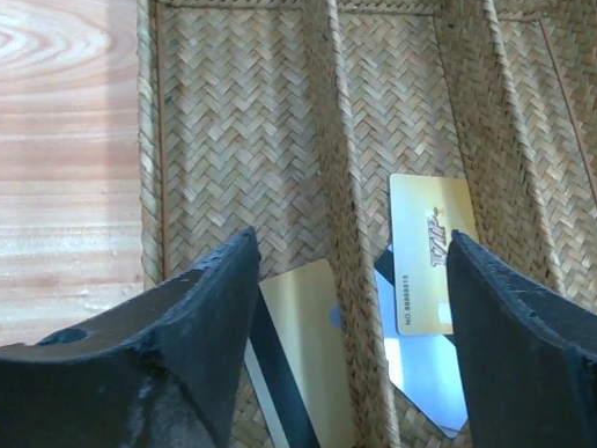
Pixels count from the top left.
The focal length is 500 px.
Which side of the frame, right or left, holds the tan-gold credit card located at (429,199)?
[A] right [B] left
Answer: A
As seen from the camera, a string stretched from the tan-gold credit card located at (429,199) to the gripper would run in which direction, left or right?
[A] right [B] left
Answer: B
